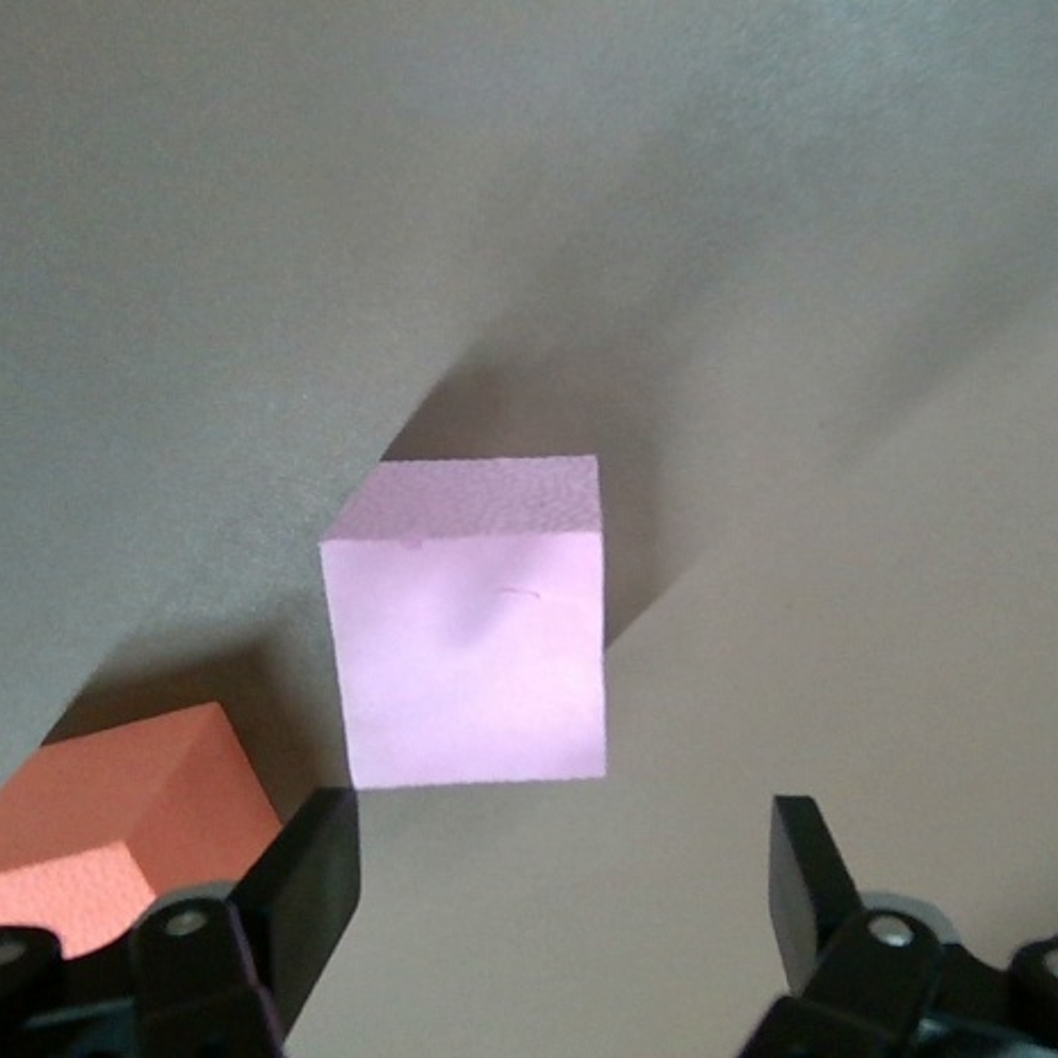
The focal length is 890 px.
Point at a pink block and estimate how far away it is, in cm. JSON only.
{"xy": [464, 566], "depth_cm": 19.0}
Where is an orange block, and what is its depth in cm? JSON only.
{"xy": [119, 817], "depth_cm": 21.6}
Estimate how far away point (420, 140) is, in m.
0.213
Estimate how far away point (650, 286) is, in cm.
22.7
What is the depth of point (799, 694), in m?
0.273
